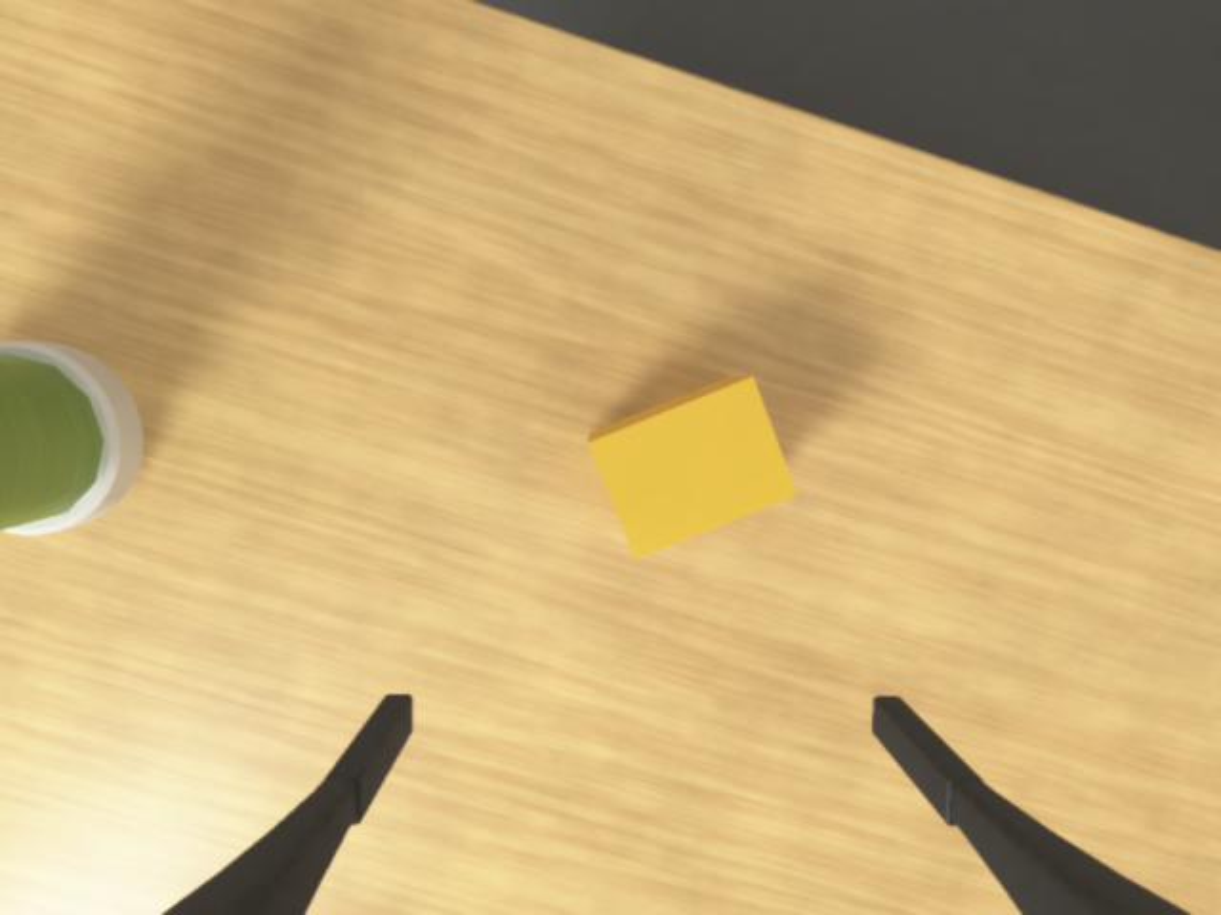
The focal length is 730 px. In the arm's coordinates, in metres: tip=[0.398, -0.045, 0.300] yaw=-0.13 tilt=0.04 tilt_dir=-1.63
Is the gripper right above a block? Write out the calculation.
Block: pixel (691, 464)
Spot straight below the gripper: (619, 525)
Gap right in the image ≈ 0.029 m
Gap up in the image ≈ 0.038 m
Image right, in the arm's axes = (cos(yaw), sin(yaw)) = (cos(-0.13), sin(-0.13)) = (0.992, -0.130)
Image up, in the arm's axes = (-sin(yaw), cos(yaw)) = (0.130, 0.992)
Move = gap right × image right + gap up × image up = 0.029 × (0.992, -0.130) + 0.038 × (0.130, 0.992) = (0.034, 0.034) m
New position = tip + move = (0.398, -0.045) + (0.034, 0.034) = (0.432, -0.011) m
Length of the move = √(0.034² + 0.034²) = 0.048 m
Lined up (within 0.02 m)? 0.048 ≥ 0.02, so no
